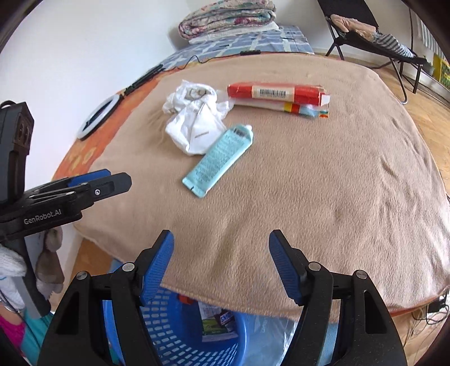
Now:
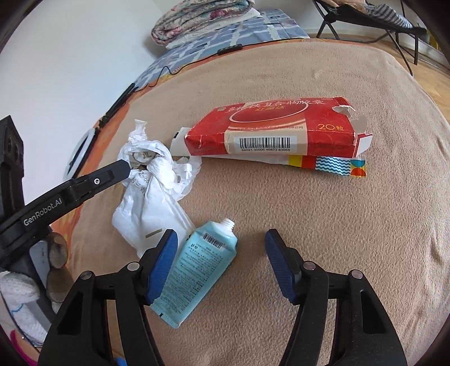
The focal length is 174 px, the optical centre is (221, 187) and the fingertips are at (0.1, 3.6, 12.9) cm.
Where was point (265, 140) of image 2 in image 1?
[273, 91]
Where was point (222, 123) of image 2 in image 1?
[249, 84]
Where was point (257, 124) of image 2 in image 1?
[269, 86]
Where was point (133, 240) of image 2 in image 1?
[181, 140]
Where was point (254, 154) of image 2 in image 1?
[266, 100]
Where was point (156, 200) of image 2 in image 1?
[205, 117]
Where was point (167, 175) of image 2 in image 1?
[213, 105]
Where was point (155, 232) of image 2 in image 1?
[203, 133]
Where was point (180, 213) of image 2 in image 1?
[221, 124]
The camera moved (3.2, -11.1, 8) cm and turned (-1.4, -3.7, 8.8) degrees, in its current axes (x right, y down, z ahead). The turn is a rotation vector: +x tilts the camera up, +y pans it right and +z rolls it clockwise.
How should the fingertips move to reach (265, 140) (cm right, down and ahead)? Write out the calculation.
Match in image 1: (273, 91)
Lens distortion: too large to triangulate
Depth ~ 11.1 cm
Right of the camera ~ 3.0 cm
Down from the camera ~ -3.2 cm
Offset = (right, down, depth) - fingertips = (3.0, -3.2, 11.1) - (0.1, 3.6, 12.9) = (2.9, -6.8, -1.8) cm
Between the fingers? no
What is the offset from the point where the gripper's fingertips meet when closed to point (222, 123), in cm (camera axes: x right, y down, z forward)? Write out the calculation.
Match in image 1: (249, 84)
Lens distortion: too large to triangulate
Depth ~ 13.9 cm
Right of the camera ~ 0.1 cm
Down from the camera ~ -5.3 cm
Offset = (right, down, depth) - fingertips = (0.1, -5.3, 13.9) - (0.1, 3.6, 12.9) = (0.0, -8.9, 1.0) cm
Between the fingers? no
